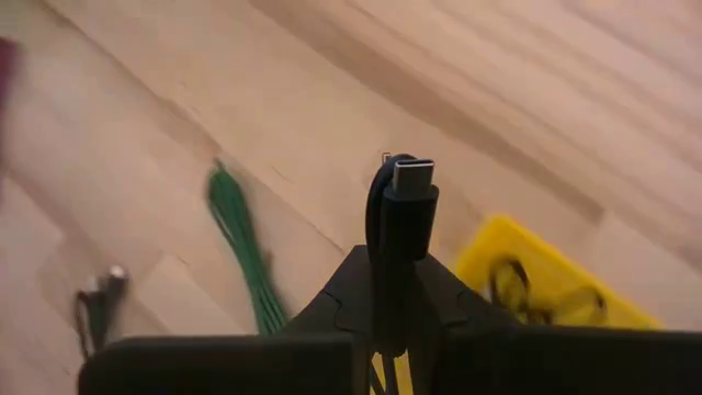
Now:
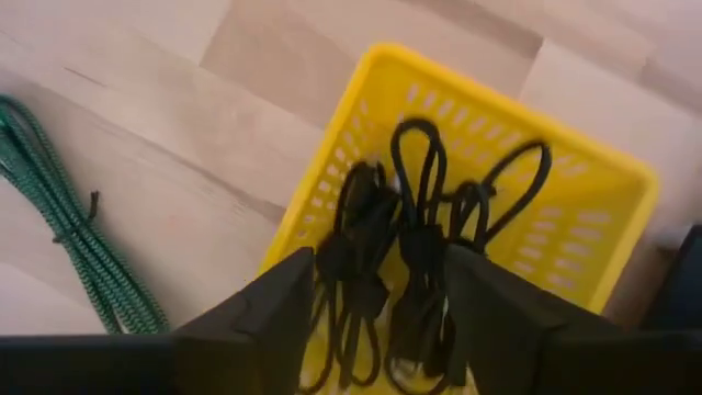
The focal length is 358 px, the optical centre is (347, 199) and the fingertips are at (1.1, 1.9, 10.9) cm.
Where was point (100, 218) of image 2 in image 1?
[269, 272]
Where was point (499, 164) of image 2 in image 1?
[566, 298]
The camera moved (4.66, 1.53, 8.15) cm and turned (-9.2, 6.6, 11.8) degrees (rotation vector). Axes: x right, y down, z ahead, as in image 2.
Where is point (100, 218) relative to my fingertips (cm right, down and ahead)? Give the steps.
In image 1: (269, 272)
Lens distortion: small
Corrected for the turn = (269, 272) rotated by (9.2, -6.6, -11.8) degrees = (238, 234)
Disparity in x = 238 - 100 = 138 px
Pixels from centre = 238 - 347 = -109 px
Depth = (focal length * move right - pixels from centre * move ahead) / disparity = (358 * 4.66 - (-109) * 8.15) / 138 = (1668.28 - (-888.35)) / 138 = 2556.63 / 138 = 18.5 cm
Right of the camera: about -12.9 cm
Down from the camera: about 1.0 cm
From the fingertips = (right, down, depth) - fingertips = (-12.9, 1.0, 18.5) - (1.1, 1.9, 10.9) = (-14.0, -0.9, 7.6) cm
Between the fingers? no
